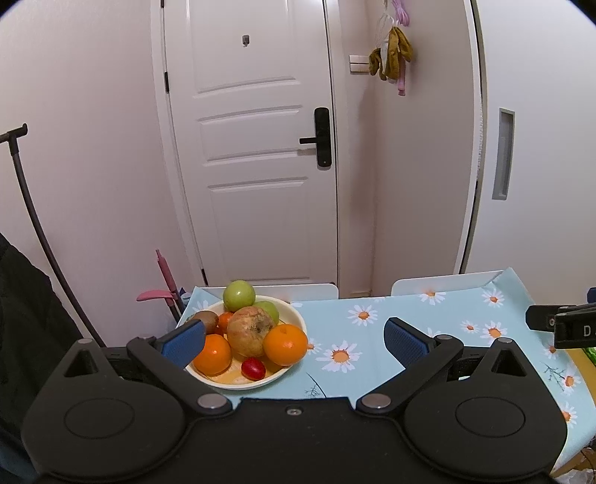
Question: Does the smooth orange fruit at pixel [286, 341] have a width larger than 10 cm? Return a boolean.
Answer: false

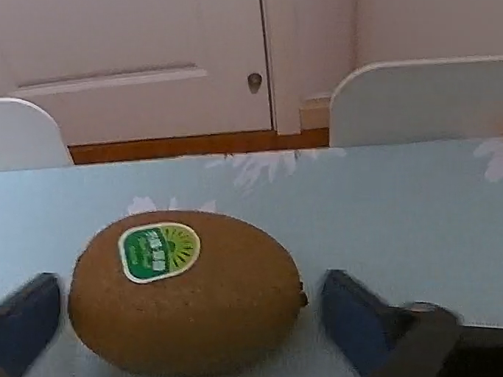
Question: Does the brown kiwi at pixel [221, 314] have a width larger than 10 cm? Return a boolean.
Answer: false

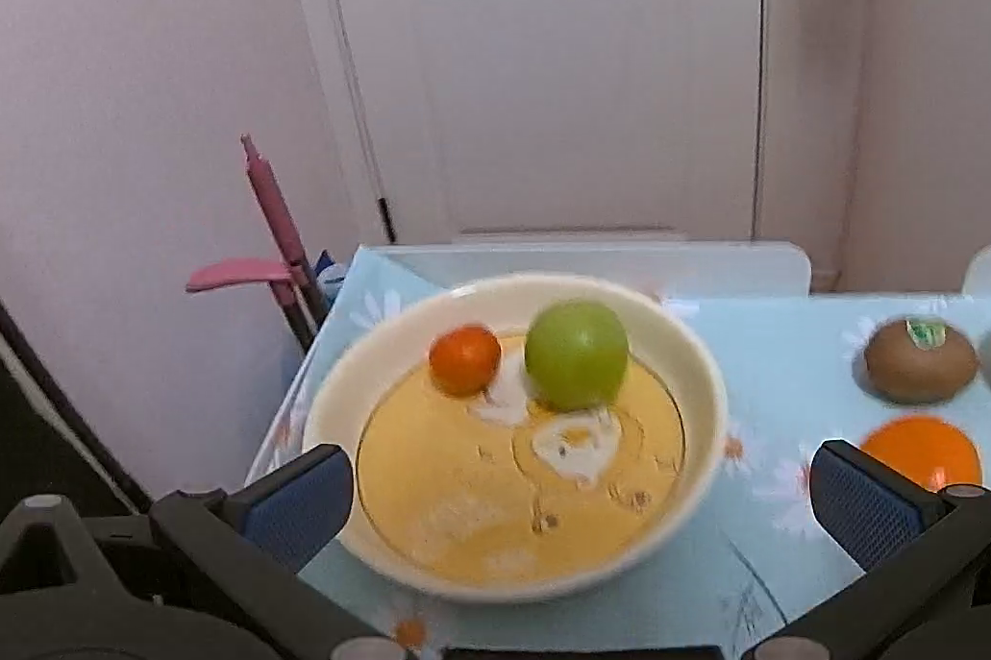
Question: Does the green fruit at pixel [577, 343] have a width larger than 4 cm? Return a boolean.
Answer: true

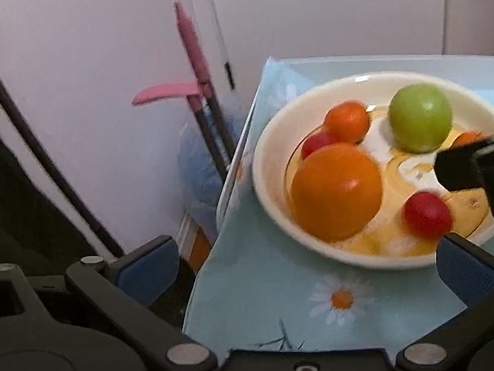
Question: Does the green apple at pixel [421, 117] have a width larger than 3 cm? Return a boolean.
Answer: true

